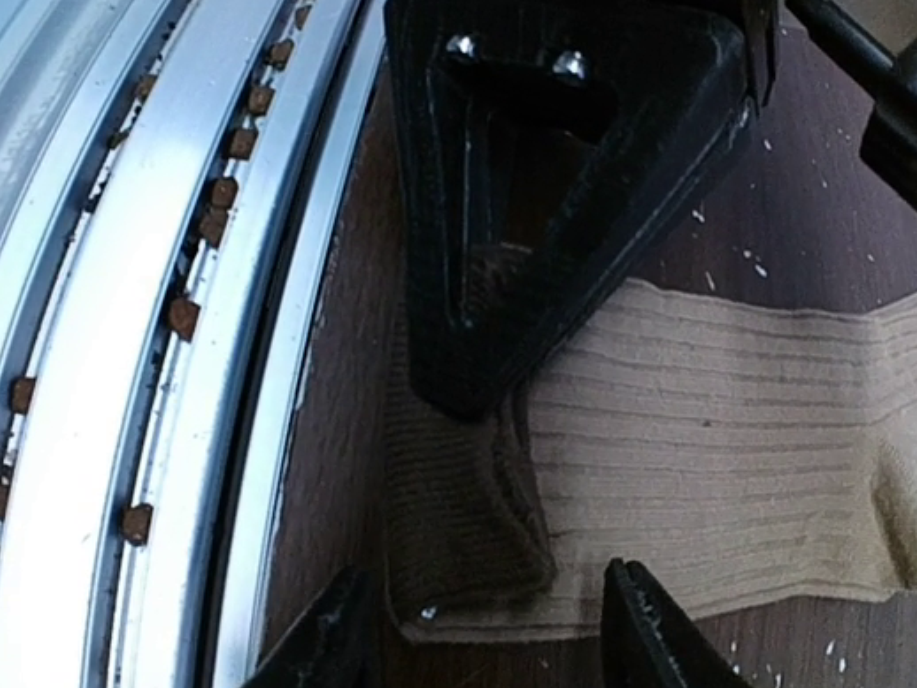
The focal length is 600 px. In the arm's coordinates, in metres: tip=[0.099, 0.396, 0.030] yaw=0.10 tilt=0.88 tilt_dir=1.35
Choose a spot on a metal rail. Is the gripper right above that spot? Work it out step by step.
Metal rail: at (117, 223)
Spot straight below the gripper: (460, 584)
Error right in the picture ≈ -0.076 m
Error up in the picture ≈ 0.069 m
Picture right, in the arm's axes = (cos(yaw), sin(yaw)) = (cos(0.10), sin(0.10)) = (0.995, 0.100)
Picture up, in the arm's axes = (-sin(yaw), cos(yaw)) = (-0.100, 0.995)
Move = error right × picture right + error up × picture up = -0.076 × (0.995, 0.100) + 0.069 × (-0.100, 0.995) = (-0.083, 0.061) m
Target = tip + move = (0.099, 0.396) + (-0.083, 0.061) = (0.016, 0.457) m
Length of the move = √((-0.083)² + 0.061²) = 0.103 m
Lined up (within 0.02 m)? 0.103 ≥ 0.02, so no
